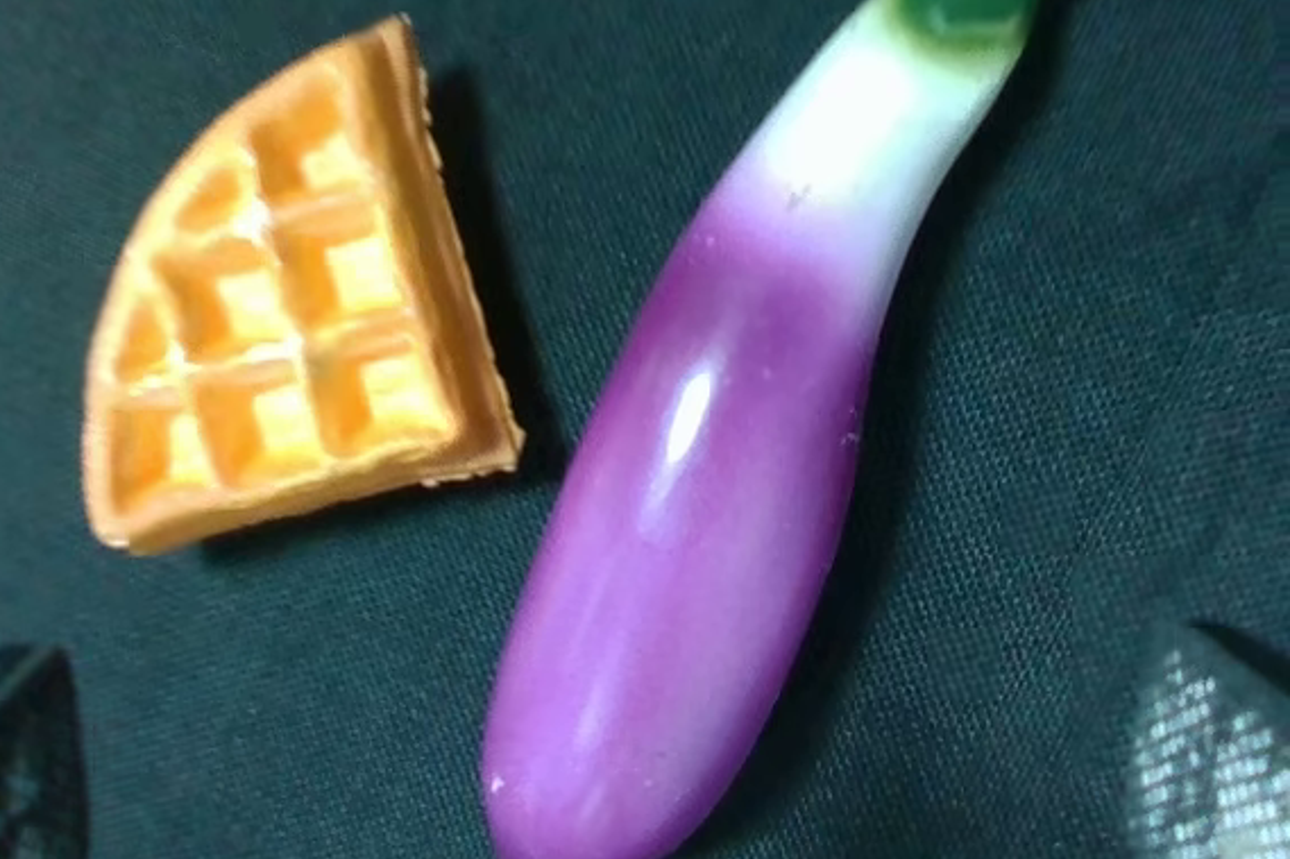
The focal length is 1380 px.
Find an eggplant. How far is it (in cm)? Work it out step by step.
Pixel: (701, 513)
Edges: (640, 314), (864, 409)
Span in pixels = sqrt((864 - 640)**2 + (409 - 314)**2) = 243 px
Actual span ~ 4.2 cm
Depth = focal length * actual span / span in pixels = 1380 * 4.2 / 243 = 23.9 cm
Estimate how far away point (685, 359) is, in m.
0.233
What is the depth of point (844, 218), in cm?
23.4
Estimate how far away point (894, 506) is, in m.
0.266
